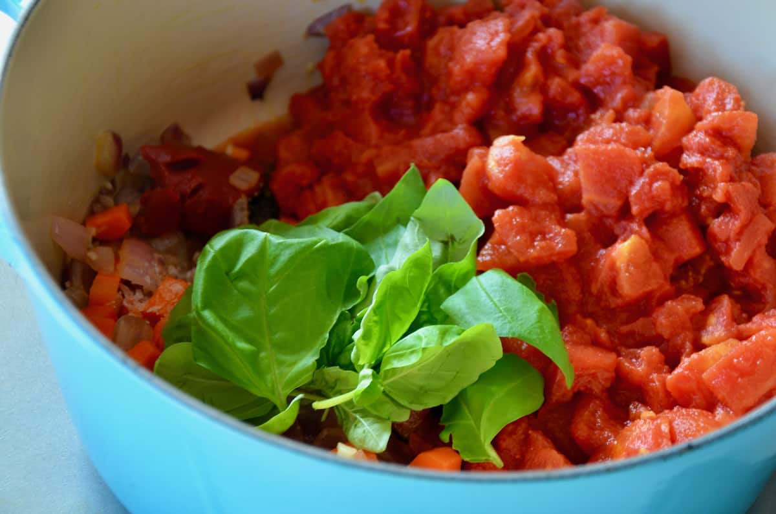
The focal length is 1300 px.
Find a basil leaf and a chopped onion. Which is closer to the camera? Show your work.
Basil leaf: at (271, 306), depth ≈ 35.8 cm
Chopped onion: at (139, 264), depth ≈ 42.7 cm
Compare the depths: 35.8 < 42.7
Closer: basil leaf
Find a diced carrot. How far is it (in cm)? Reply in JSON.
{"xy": [438, 460], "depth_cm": 36.0}
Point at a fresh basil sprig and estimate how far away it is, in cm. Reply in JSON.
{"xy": [364, 321], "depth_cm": 35.5}
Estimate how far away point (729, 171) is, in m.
0.403
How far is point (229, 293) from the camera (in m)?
0.360
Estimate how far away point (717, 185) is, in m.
0.402
